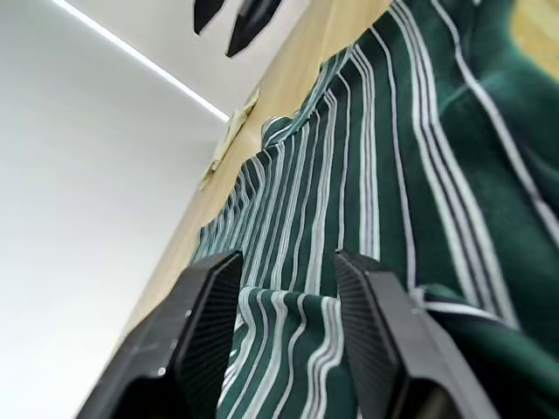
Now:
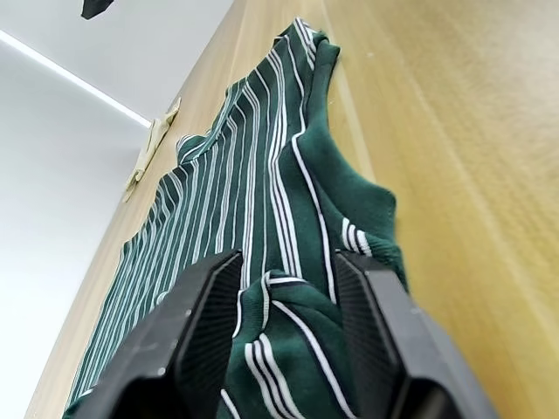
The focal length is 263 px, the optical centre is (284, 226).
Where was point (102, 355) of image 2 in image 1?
hidden
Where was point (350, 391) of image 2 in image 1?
on the gripper
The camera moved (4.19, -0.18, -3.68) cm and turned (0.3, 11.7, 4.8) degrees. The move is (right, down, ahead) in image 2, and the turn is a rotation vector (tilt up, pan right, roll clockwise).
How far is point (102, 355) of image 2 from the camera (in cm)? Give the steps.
In image 1: hidden, so can't triangulate
Depth ≈ 31.9 cm
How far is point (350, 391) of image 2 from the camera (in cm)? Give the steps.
In image 1: it moves with the camera, so can't triangulate
Depth ≈ 8.6 cm
